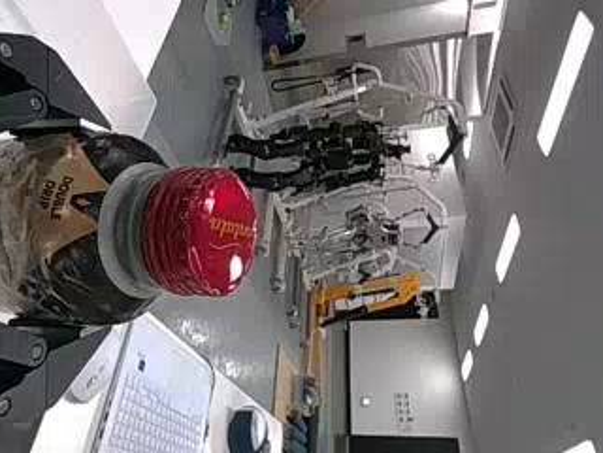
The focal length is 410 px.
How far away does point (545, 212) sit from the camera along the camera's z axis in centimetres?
412.6

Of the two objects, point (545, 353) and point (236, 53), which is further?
point (545, 353)

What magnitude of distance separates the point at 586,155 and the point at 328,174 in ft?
6.72

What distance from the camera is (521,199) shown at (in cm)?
472.3

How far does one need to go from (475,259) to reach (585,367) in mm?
3385

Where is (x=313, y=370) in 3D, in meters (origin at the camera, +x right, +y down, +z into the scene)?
(0.152, 1.934, 5.503)

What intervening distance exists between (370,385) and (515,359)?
349.9 centimetres

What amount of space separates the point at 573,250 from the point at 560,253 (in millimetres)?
247

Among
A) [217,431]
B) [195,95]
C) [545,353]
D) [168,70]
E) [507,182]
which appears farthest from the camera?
[507,182]

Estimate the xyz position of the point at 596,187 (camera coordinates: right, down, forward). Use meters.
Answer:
(2.245, -0.296, 3.209)

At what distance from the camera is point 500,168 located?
533.2 cm

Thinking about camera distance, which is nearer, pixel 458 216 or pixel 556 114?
pixel 556 114

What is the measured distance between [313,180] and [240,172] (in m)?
0.57

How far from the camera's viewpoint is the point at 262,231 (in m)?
3.75

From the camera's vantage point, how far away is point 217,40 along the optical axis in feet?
10.56

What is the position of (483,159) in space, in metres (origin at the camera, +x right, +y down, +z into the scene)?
(2.603, -0.966, 5.996)

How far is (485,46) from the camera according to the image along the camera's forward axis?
16.470 feet

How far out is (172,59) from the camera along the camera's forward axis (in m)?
2.46

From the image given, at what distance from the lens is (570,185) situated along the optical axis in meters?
3.61

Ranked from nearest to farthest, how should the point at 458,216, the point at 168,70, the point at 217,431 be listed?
the point at 217,431 → the point at 168,70 → the point at 458,216

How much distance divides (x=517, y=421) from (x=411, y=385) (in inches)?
114.35

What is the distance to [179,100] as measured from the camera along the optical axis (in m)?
2.51

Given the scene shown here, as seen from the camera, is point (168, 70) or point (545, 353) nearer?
point (168, 70)
